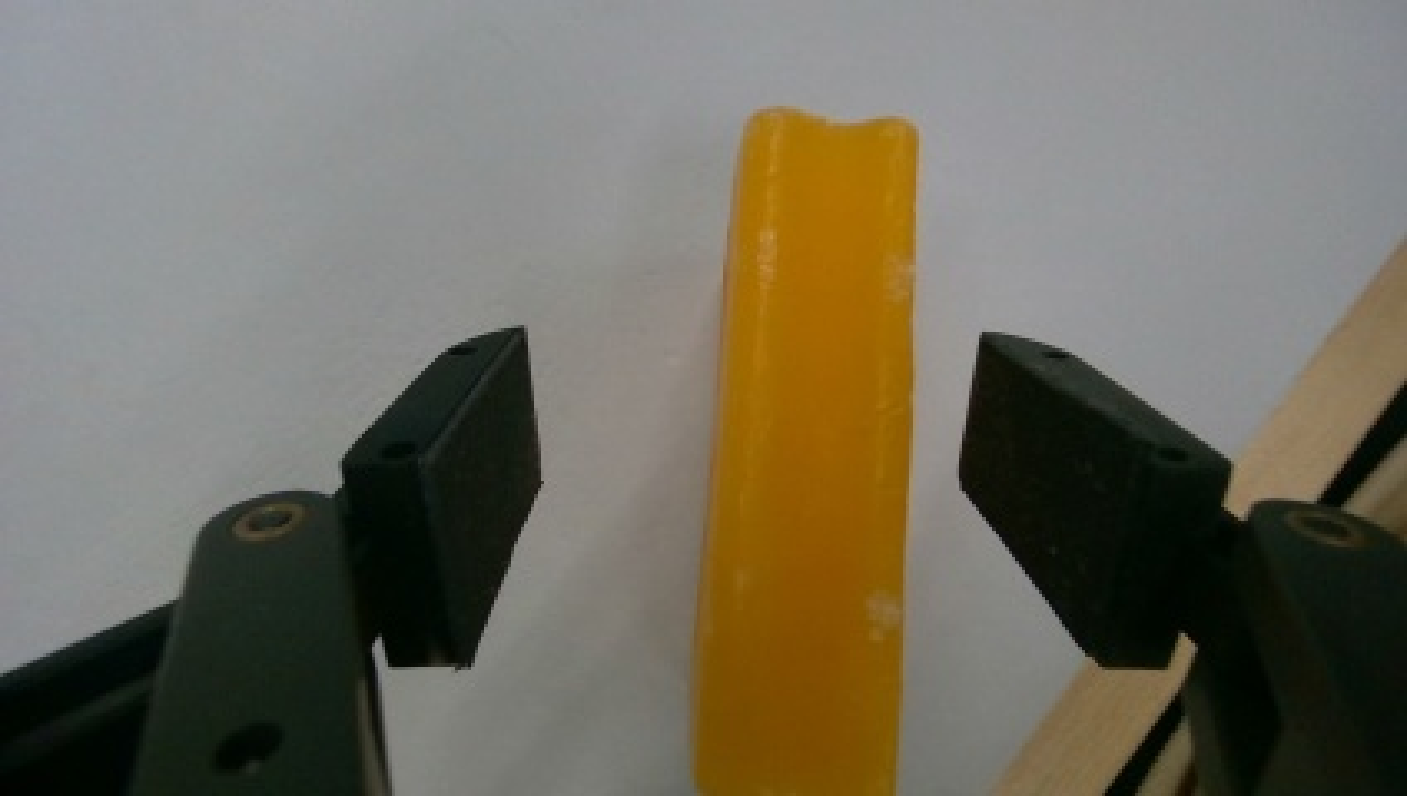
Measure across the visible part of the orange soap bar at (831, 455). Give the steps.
True span ≈ 2.9 cm
Opposite edges: (715, 451), (907, 458)
Span in pixels = √((907 - 715)² + (458 - 451)²) = 192 px
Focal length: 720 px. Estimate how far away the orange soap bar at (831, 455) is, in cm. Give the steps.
Depth = focal length × true span / span in pixels = 720 × 2.9 / 192 = 10.9 cm
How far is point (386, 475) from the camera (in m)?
0.073
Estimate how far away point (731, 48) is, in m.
0.198
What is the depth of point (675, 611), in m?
0.167
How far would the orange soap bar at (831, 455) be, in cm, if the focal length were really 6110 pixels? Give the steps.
Depth = focal length × true span / span in pixels = 6110 × 2.9 / 192 = 92.3 cm
